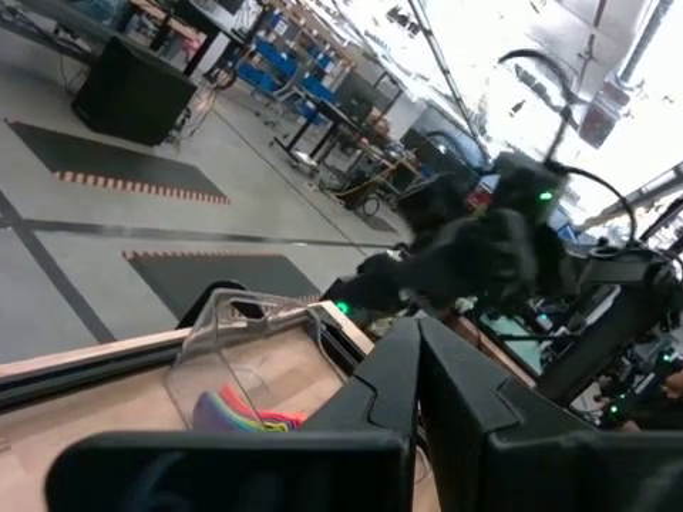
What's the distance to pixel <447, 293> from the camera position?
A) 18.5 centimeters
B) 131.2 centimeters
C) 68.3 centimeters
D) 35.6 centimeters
D
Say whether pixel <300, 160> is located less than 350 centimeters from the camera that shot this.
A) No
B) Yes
A
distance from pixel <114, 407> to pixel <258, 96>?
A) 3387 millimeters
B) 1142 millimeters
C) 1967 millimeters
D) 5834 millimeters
D
